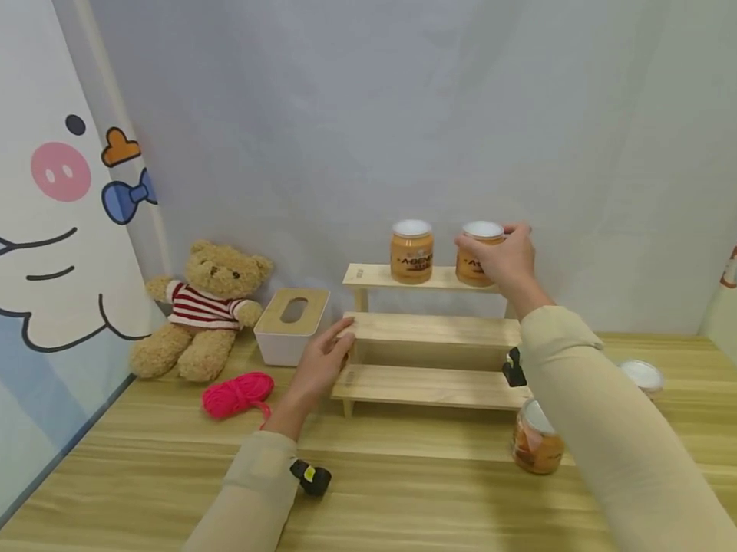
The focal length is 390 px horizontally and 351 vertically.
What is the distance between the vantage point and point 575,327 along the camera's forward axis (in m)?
0.373

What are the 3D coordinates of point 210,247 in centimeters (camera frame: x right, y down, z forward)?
(-28.1, -5.5, 71.7)

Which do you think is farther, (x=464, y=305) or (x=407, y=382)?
(x=464, y=305)

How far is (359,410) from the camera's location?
58.0 cm

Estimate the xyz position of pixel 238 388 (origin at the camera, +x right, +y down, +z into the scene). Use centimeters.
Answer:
(-19.1, 18.4, 59.2)

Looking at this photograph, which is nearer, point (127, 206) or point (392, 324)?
point (392, 324)

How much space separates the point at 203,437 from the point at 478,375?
0.411 m

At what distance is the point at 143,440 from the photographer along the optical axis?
0.563 metres

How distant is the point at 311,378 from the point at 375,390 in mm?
106

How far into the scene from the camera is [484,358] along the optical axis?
2.119 feet

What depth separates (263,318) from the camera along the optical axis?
67.0cm

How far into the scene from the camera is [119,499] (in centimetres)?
48.0

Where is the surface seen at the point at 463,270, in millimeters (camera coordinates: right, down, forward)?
(142, -9, 575)

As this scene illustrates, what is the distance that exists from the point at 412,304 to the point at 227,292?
13.40 inches

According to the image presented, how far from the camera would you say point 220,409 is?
58.3cm

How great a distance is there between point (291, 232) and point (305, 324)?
20.9 centimetres

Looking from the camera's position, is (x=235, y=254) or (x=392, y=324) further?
(x=235, y=254)

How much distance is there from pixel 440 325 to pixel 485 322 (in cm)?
7.2

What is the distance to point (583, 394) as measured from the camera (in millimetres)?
309

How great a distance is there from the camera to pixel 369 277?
2.034ft

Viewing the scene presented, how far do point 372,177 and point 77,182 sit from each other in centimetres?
43.9
